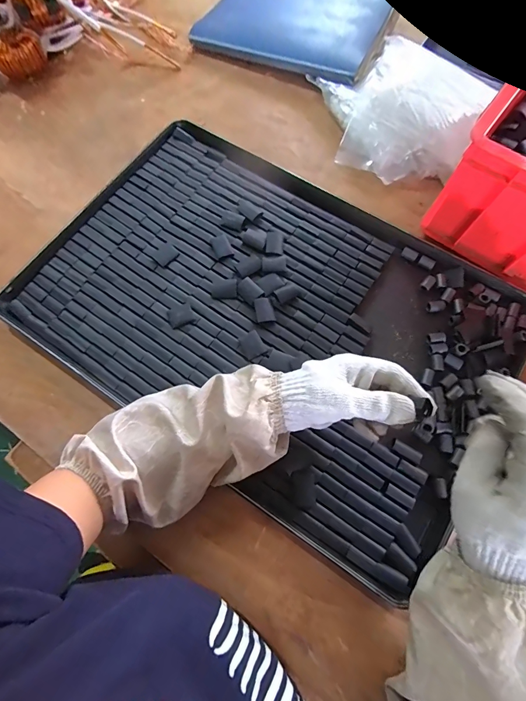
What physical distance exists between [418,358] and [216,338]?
0.828 ft

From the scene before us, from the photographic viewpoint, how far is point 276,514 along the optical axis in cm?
36.3

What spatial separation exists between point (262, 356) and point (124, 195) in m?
0.316

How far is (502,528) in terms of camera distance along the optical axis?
0.761 feet

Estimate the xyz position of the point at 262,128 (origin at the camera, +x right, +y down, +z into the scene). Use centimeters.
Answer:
(-0.1, -36.1, 55.7)

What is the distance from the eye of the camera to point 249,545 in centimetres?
36.9

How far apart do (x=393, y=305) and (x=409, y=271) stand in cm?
5.5

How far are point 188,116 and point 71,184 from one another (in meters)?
0.218

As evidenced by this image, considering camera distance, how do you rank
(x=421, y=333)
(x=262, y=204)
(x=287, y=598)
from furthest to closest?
(x=262, y=204) > (x=421, y=333) > (x=287, y=598)

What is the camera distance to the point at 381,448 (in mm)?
383

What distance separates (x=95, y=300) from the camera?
448 millimetres

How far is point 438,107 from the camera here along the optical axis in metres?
0.493

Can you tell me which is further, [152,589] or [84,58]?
[84,58]

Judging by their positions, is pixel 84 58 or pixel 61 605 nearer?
pixel 61 605

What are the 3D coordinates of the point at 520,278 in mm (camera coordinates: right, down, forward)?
(333, -93, 445)

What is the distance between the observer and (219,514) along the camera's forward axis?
37.7 cm

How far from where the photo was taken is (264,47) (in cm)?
58.5

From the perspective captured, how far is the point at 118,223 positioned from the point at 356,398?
0.408 meters

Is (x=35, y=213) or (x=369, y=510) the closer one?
(x=369, y=510)

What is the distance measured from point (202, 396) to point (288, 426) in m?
0.086

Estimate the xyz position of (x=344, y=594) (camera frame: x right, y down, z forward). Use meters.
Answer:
(0.083, 0.249, 0.350)

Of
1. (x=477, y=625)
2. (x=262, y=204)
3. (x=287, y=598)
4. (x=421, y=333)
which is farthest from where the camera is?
(x=262, y=204)

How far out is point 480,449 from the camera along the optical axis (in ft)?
0.867
